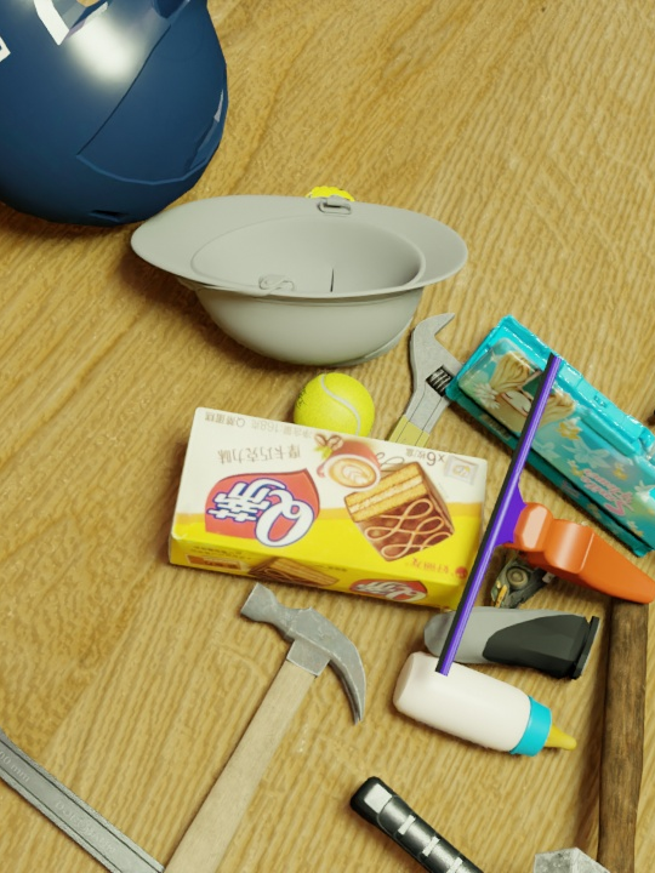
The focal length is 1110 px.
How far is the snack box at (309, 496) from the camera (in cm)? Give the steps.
Opposite edges: (178, 484), (479, 540)
Actual span across the line of sight ≈ 23.4 cm
Span in the image = √((479 - 178)² + (540 - 484)²) = 306 px
Depth = focal length × actual span / span in the image = 1110 × 23.4 / 306 = 84.9 cm
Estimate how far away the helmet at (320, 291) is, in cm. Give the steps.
Opposite edges: (131, 240), (468, 257)
Actual span across the line of sight ≈ 27.6 cm
Span in the image = √((468 - 131)² + (257 - 240)²) = 337 px
Depth = focal length × actual span / span in the image = 1110 × 27.6 / 337 = 90.9 cm
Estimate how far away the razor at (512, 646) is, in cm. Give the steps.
Opposite edges: (426, 625), (592, 649)
Actual span across the line of sight ≈ 13.0 cm
Span in the image = √((592 - 426)² + (649 - 625)²) = 168 px
Depth = focal length × actual span / span in the image = 1110 × 13.0 / 168 = 85.9 cm
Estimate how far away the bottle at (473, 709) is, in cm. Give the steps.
Opposite edges: (398, 676), (574, 746)
Actual span across the line of sight ≈ 14.5 cm
Span in the image = √((574 - 398)² + (746 - 676)²) = 189 px
Depth = focal length × actual span / span in the image = 1110 × 14.5 / 189 = 85.2 cm
